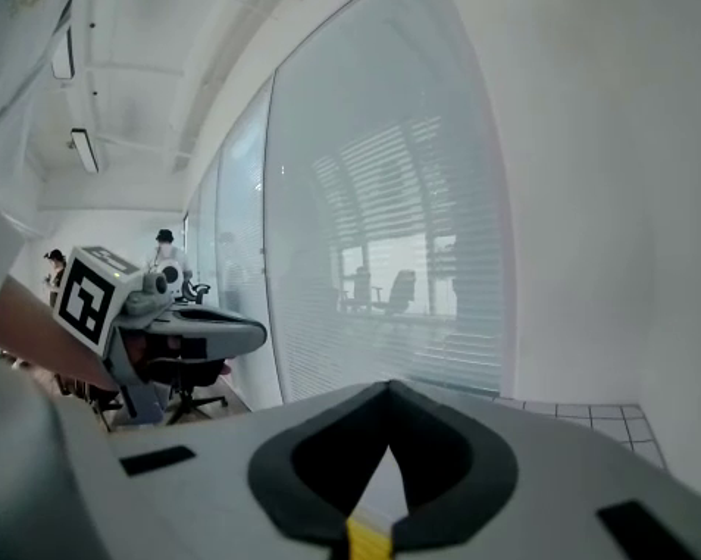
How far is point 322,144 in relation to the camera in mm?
757

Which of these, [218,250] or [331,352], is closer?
[331,352]

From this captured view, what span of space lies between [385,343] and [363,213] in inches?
15.26

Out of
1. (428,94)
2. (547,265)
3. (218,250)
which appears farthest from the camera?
(218,250)

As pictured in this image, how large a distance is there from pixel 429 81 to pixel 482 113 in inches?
7.89

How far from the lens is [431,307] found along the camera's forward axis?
1.689 feet

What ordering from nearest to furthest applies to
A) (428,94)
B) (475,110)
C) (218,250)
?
(475,110) → (428,94) → (218,250)

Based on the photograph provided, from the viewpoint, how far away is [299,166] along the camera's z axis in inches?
34.15

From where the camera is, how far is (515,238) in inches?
13.87

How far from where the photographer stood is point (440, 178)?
1.525 feet

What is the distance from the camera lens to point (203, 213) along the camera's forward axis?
2245mm

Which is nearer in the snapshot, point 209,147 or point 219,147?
point 219,147

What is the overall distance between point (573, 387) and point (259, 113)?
6.149 ft

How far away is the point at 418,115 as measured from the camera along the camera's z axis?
1.584ft

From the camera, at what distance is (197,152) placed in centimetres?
281.5

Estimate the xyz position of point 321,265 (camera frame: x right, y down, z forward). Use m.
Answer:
(-0.106, -0.053, 0.799)

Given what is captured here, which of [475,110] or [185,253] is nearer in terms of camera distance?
[475,110]

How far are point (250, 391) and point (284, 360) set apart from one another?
2.444ft

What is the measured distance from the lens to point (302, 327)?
92.7cm

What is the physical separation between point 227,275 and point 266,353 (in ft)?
2.551

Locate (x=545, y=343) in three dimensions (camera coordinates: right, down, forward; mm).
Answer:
(370, 127, 316)

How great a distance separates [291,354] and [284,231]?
1.847 feet

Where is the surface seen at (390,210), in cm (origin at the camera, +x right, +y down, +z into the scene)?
(10.4, -18.8, 57.3)
